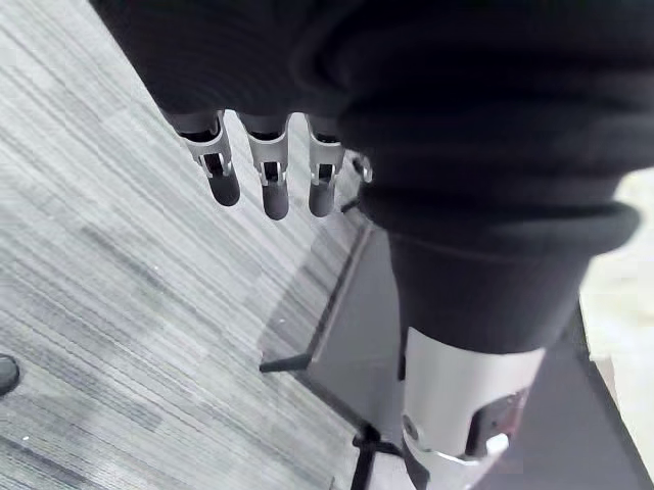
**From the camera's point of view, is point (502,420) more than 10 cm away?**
nope

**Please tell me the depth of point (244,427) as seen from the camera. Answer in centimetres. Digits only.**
68.0

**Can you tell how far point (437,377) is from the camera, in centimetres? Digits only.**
6.6

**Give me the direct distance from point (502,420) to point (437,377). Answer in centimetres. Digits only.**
1.8

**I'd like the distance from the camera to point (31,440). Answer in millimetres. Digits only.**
460

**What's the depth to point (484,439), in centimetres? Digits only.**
6.9

